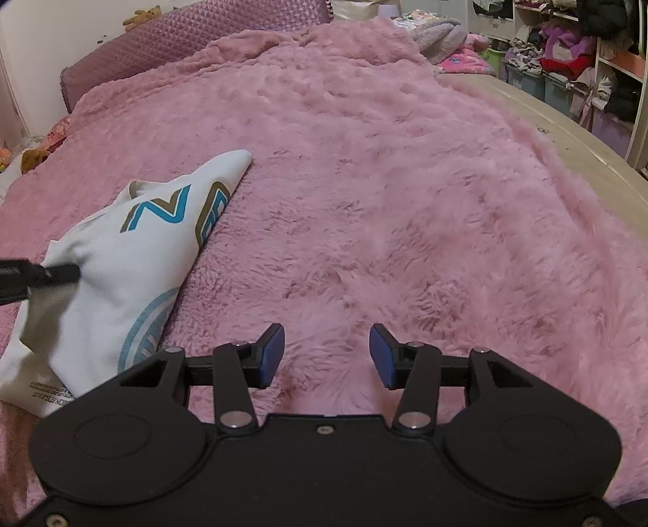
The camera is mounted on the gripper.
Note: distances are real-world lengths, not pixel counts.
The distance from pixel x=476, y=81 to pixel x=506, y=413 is 1.04m.
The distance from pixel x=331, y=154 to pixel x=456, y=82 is 0.50m.
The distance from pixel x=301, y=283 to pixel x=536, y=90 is 2.06m.
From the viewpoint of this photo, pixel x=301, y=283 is 0.22m away.
